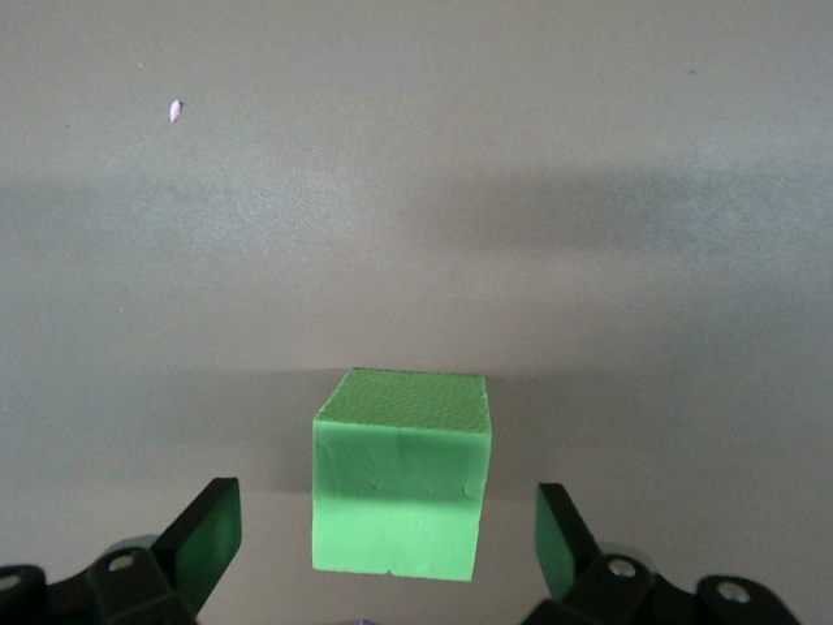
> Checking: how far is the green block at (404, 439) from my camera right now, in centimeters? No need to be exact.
17 centimeters, roughly.
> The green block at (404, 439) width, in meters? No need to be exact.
Around 0.06 meters across.
